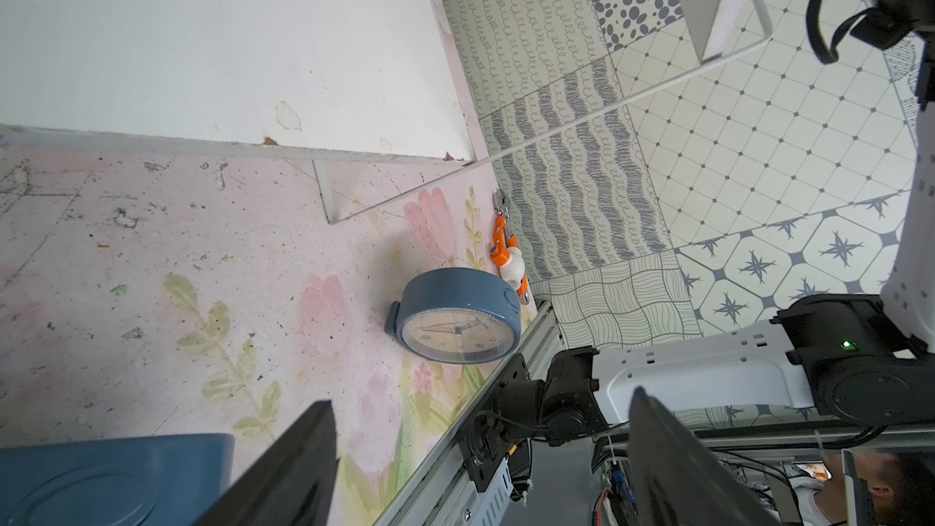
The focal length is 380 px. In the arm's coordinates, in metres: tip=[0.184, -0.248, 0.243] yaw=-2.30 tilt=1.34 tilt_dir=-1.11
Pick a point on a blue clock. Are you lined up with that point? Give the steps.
Blue clock: at (453, 320)
Where the gripper would land, going straight down: (225, 456)
Offset right in the picture ≈ 0.182 m
Offset up in the picture ≈ 0.121 m
Picture right, in the arm's axes = (cos(yaw), sin(yaw)) = (cos(-2.30), sin(-2.30)) = (-0.666, -0.746)
Picture up, in the arm's axes = (-sin(yaw), cos(yaw)) = (0.746, -0.666)
Move = offset right * picture right + offset up * picture up = 0.182 * (-0.666, -0.746) + 0.121 * (0.746, -0.666) = (-0.031, -0.216) m
Target = tip + move = (0.184, -0.248) + (-0.031, -0.216) = (0.153, -0.464) m
Distance to move = sqrt((-0.031)^2 + (-0.216)^2) = 0.218 m
Lined up (within 0.02 m)? 0.218 >= 0.02, so no
